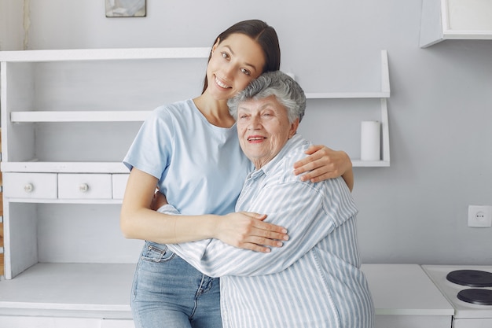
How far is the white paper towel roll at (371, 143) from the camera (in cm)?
227.1
